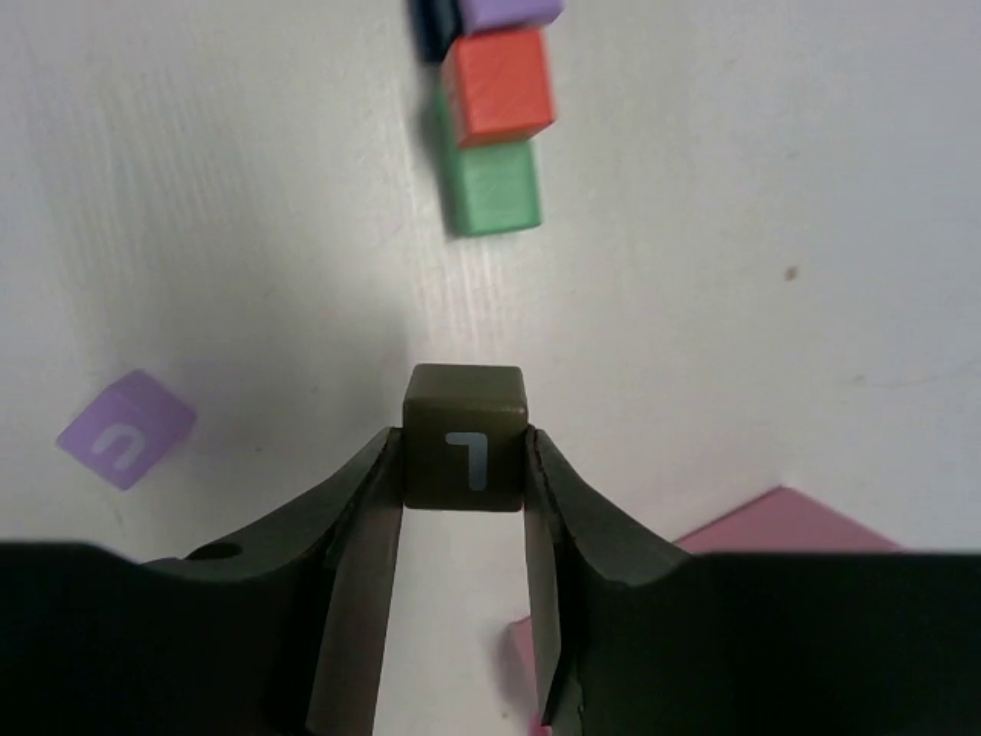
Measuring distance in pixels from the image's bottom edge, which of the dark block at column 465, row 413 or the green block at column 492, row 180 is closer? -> The dark block
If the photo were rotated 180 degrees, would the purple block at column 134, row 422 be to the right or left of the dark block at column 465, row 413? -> Right
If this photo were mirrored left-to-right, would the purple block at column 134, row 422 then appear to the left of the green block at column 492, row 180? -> No
